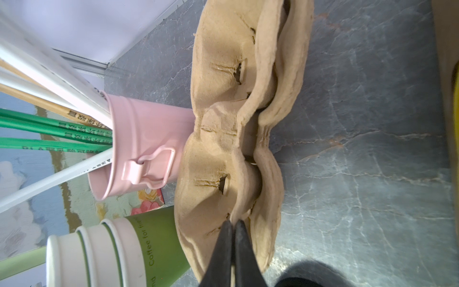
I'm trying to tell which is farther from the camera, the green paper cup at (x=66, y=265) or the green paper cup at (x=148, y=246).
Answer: The green paper cup at (x=148, y=246)
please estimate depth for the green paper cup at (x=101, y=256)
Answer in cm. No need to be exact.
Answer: 12 centimeters
